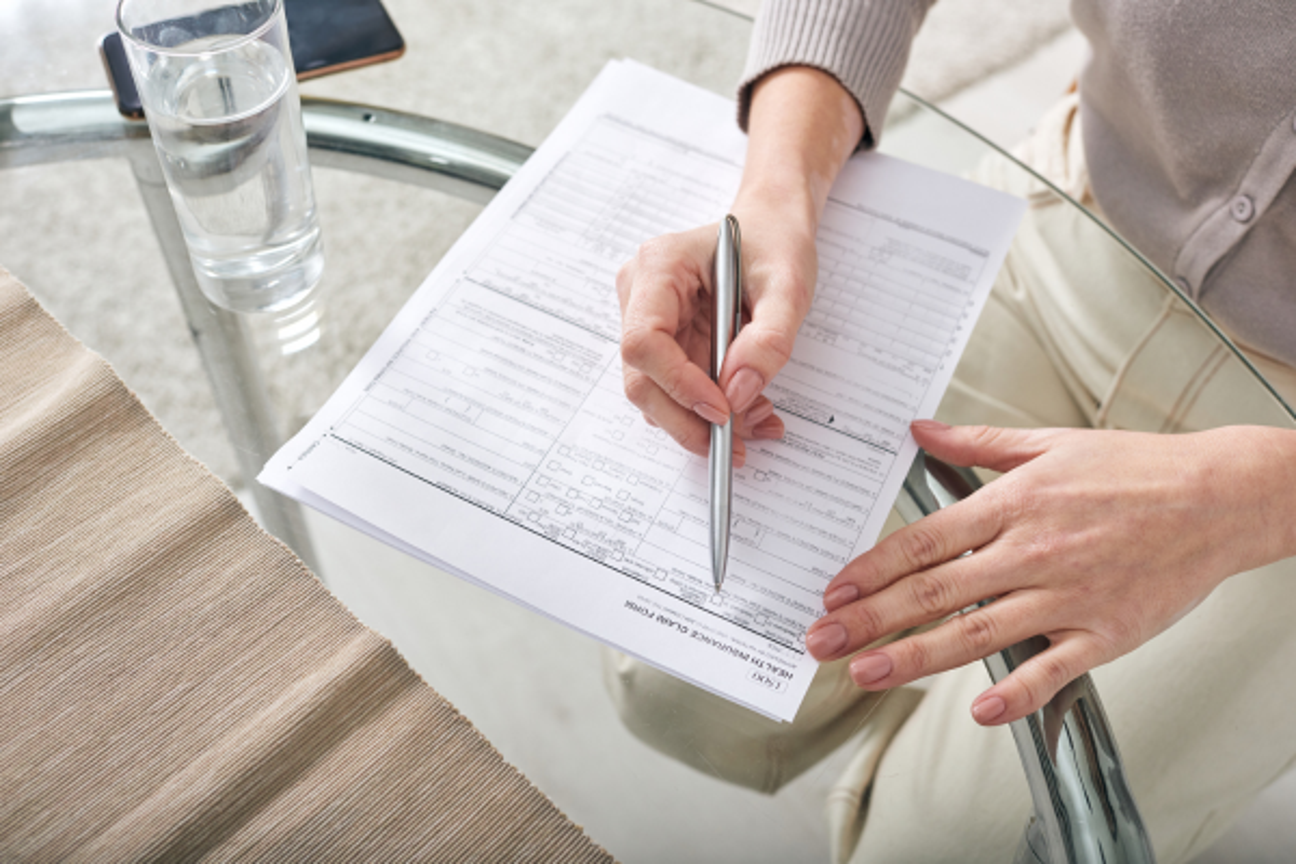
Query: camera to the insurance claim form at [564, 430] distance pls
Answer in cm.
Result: about 49.9cm
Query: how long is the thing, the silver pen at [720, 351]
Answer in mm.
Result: about 141mm
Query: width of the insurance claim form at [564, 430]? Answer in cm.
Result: about 24.0cm
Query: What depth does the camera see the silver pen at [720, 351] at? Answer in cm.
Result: about 49.0cm
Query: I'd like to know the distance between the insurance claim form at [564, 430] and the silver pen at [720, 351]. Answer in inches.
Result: about 2.6in
